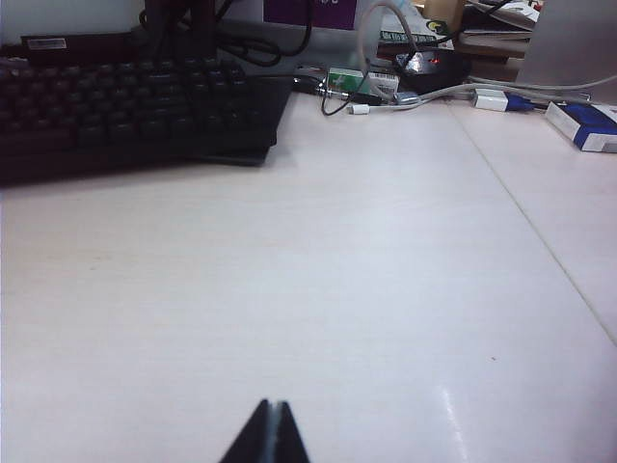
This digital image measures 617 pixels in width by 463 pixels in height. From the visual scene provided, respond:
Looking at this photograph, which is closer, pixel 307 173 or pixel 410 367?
pixel 410 367

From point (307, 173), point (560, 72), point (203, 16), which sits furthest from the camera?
point (560, 72)

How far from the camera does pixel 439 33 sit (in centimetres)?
61.6

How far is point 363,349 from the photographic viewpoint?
0.26 meters

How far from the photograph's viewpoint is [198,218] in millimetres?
341

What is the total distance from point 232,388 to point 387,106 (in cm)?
42.2

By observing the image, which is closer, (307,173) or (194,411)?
(194,411)

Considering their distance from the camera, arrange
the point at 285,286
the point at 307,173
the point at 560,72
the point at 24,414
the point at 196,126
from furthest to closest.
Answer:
the point at 560,72
the point at 307,173
the point at 196,126
the point at 285,286
the point at 24,414

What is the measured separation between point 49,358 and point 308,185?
236mm

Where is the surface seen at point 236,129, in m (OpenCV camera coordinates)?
(-0.071, -0.091, 0.389)

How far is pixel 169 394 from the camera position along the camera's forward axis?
8.79 inches

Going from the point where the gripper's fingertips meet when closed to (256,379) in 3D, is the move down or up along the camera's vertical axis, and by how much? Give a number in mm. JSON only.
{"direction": "down", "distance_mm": 41}

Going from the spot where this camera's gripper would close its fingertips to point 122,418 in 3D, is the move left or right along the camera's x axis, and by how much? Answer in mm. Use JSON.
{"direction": "left", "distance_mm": 84}

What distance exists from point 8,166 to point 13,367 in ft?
0.58

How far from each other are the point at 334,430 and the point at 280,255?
13.3 centimetres

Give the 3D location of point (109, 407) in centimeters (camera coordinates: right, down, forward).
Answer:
(-10.1, 8.6, 21.5)

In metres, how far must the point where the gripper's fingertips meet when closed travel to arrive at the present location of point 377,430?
0.14

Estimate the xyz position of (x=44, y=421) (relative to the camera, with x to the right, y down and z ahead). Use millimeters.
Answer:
(-128, 89, 207)

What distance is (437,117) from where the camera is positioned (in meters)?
0.55

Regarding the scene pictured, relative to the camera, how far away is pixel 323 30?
542 mm

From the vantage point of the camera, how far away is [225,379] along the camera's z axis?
23.3 centimetres

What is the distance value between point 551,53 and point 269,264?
503 millimetres

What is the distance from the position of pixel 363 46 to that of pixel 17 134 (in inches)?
15.76

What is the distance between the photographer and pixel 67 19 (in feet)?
1.72

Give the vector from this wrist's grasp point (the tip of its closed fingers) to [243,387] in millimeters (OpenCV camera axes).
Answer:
(-29, 43, 136)

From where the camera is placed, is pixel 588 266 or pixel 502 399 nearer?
pixel 502 399

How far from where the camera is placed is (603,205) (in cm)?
41.0
